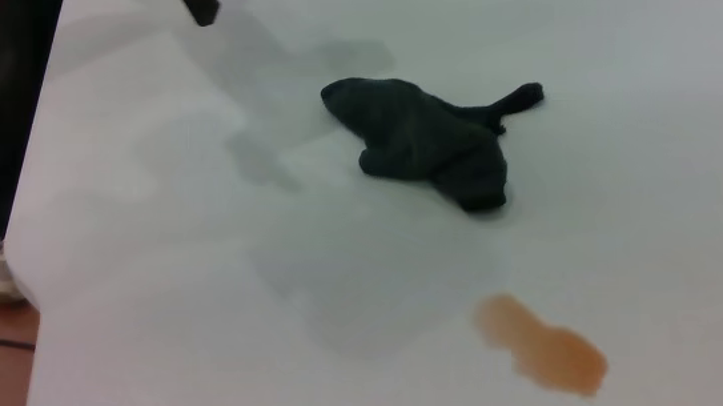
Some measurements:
Q: how long is the stains seen at x=542, y=345 actually, not in the image
A: 2.6 in
Q: In this image, which is closer: the rag seen at x=418, y=141 or the stains seen at x=542, y=345?
A: the stains
